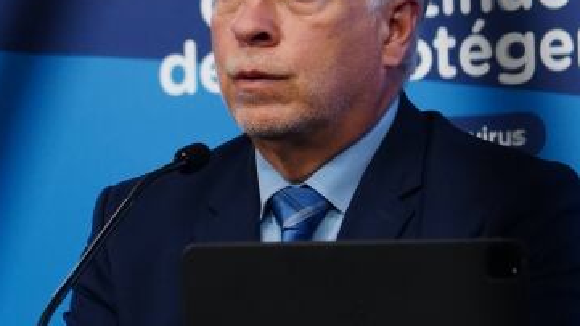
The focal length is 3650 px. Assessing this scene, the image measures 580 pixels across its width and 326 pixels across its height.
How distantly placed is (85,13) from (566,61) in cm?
109

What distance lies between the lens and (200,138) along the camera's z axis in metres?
7.36

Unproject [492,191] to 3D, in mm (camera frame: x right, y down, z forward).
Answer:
(296, 42, 5336)

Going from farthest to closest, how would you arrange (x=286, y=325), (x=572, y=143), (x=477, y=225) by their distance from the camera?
(x=572, y=143)
(x=477, y=225)
(x=286, y=325)

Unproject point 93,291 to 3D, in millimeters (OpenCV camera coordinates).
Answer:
(-299, 196, 5568)

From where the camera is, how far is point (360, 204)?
537 cm

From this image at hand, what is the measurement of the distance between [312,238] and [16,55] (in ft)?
7.22

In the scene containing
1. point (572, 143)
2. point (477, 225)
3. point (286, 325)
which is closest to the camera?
point (286, 325)

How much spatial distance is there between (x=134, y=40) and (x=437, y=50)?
2.26 ft

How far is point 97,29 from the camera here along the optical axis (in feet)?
24.4

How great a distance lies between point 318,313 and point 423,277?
0.11m

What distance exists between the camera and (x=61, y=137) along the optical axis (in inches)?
295

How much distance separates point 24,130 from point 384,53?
1886 millimetres

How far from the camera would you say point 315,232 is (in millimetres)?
5445

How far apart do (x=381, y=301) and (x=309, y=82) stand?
2.09 metres

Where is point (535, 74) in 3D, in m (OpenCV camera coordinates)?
(0.47, -0.17, 6.94)

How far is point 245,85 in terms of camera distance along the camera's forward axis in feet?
17.8

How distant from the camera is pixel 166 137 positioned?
7.37m

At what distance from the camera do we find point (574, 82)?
22.7 feet

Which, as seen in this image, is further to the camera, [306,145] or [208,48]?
[208,48]

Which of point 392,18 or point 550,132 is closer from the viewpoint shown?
point 392,18

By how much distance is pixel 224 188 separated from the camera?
219 inches

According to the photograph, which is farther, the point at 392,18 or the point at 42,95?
the point at 42,95
